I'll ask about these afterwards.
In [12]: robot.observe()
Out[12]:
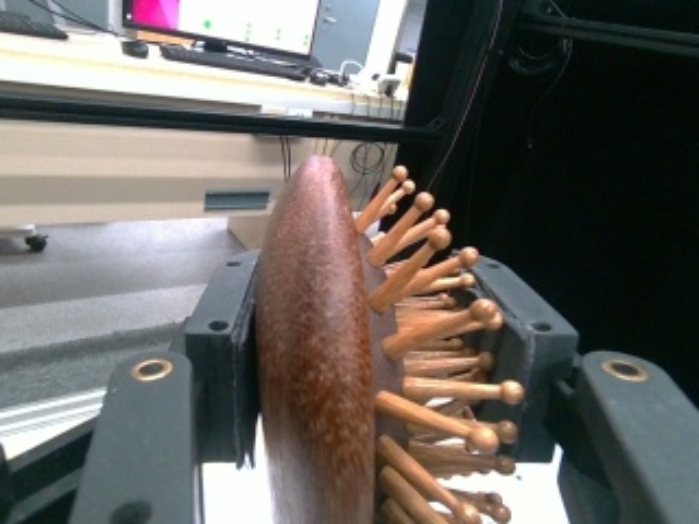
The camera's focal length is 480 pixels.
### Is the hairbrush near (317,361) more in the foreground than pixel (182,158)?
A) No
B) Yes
B

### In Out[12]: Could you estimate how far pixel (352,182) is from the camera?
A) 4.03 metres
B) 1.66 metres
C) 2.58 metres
B

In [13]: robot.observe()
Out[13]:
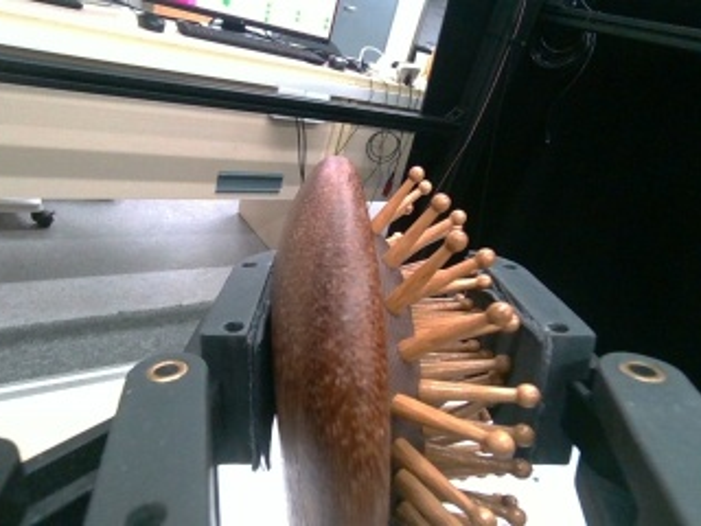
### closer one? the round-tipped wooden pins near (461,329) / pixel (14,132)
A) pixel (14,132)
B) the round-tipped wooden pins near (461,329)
B

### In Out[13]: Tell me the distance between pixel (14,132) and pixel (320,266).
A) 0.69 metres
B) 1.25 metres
B

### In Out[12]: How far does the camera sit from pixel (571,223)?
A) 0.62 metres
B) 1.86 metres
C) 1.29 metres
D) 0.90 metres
C

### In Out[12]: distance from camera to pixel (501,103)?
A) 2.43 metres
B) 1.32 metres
B

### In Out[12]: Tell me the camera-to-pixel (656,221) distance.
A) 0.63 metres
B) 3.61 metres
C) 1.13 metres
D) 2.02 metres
C

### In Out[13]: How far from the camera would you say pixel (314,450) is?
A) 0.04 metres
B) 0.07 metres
B

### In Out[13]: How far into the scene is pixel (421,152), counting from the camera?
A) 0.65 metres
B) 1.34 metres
B

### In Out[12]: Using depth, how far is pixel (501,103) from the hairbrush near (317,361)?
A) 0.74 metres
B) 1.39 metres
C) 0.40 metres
B

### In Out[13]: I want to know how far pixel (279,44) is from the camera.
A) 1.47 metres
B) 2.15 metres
A

